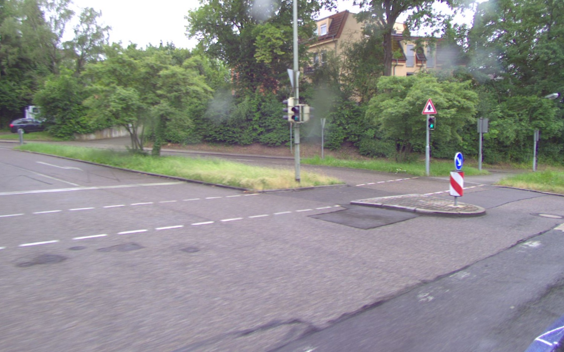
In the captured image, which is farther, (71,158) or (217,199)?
(71,158)

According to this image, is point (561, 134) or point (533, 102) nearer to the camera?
point (533, 102)

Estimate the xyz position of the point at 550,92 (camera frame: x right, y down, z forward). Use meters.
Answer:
(22.15, -6.75, 32.47)

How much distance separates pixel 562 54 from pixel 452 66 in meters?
7.75

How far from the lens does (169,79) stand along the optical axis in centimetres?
1750

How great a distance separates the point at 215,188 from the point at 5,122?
141 feet

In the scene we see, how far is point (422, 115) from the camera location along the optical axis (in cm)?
1938

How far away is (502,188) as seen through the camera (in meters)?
14.5

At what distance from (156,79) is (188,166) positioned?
708cm

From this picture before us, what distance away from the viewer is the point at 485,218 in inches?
345

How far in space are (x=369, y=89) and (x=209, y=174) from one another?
83.1ft

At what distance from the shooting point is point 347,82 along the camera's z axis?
36.4 metres

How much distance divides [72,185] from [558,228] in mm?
12782

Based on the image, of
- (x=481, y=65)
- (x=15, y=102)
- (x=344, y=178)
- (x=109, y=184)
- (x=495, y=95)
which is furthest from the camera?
(x=15, y=102)

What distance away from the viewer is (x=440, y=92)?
61.5ft

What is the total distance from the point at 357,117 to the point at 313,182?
19.6 m

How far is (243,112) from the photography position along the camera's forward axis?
100 feet

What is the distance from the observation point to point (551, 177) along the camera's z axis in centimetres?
1565

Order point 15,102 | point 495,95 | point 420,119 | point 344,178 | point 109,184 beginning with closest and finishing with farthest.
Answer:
point 109,184
point 344,178
point 420,119
point 495,95
point 15,102

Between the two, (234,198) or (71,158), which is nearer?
(234,198)

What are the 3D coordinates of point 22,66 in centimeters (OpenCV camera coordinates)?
(-3108, -1255, 4131)

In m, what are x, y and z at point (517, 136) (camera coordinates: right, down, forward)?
(19.38, -3.17, 32.28)

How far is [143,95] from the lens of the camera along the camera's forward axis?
63.9 feet
